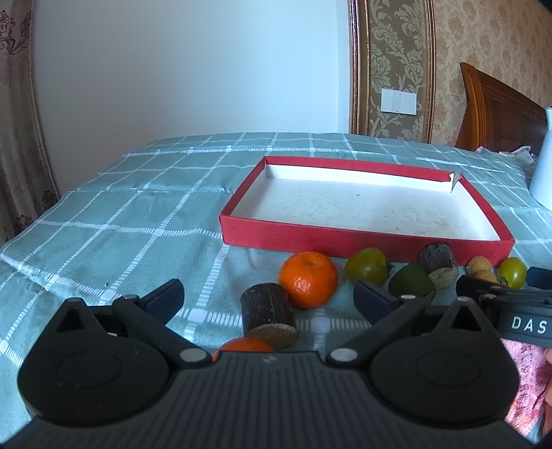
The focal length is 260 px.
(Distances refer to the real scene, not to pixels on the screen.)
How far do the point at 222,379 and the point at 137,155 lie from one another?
625mm

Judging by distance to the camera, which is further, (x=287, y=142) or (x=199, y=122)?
(x=199, y=122)

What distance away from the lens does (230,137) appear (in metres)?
0.648

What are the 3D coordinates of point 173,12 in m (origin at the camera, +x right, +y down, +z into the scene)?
(-0.328, -0.708, 0.627)

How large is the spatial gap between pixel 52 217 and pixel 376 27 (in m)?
1.047

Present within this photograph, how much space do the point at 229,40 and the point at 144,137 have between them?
0.461 m

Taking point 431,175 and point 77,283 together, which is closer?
point 77,283

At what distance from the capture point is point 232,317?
0.175m

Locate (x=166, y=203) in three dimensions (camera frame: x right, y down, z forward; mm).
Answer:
(-140, -20, 333)

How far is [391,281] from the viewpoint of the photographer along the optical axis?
0.176 m

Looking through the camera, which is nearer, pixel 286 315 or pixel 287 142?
pixel 286 315

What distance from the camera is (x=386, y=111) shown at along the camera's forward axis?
815mm

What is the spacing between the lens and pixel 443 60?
2.525 ft

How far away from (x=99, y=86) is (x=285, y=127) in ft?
2.380

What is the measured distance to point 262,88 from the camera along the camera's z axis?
2.676 ft

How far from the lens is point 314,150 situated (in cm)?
51.5

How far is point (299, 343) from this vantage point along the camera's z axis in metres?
0.154
